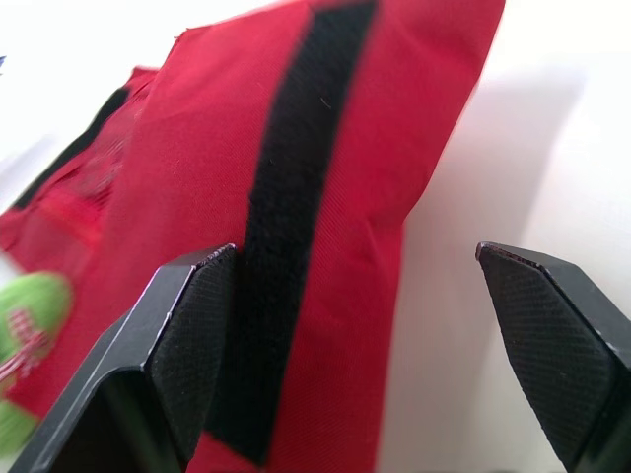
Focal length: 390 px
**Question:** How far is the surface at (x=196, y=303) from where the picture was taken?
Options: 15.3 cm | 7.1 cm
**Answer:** 7.1 cm

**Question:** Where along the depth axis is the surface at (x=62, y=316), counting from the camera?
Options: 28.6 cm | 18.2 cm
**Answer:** 18.2 cm

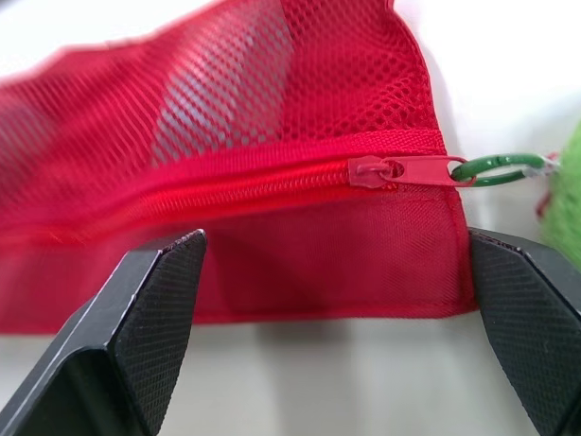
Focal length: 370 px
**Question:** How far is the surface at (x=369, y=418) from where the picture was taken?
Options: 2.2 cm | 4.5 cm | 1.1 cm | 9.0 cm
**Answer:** 9.0 cm

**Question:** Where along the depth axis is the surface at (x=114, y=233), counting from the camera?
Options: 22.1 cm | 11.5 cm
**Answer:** 11.5 cm

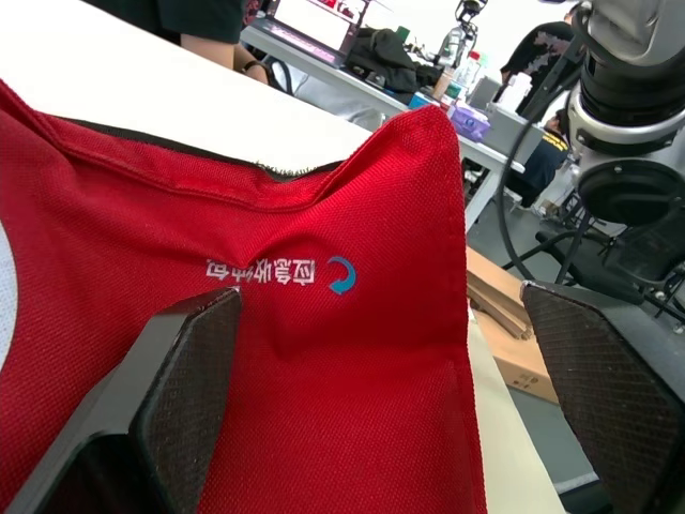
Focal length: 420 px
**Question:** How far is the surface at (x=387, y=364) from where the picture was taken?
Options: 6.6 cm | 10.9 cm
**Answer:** 10.9 cm

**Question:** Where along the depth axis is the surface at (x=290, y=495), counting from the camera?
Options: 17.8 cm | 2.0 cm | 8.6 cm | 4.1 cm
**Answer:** 8.6 cm

